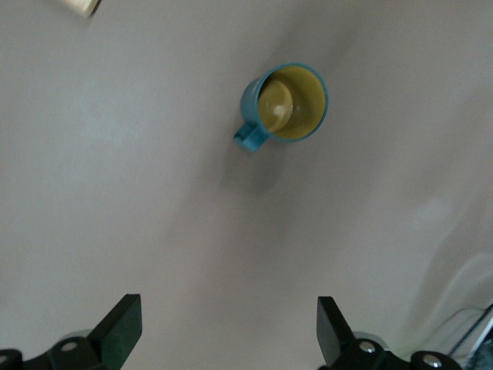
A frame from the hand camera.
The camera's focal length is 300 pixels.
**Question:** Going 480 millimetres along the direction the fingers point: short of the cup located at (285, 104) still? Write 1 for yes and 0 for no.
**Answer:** 0

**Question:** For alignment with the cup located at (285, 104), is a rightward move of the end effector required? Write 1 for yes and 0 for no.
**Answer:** 1

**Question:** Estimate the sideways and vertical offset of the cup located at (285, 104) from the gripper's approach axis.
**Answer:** right 58 millimetres and up 152 millimetres

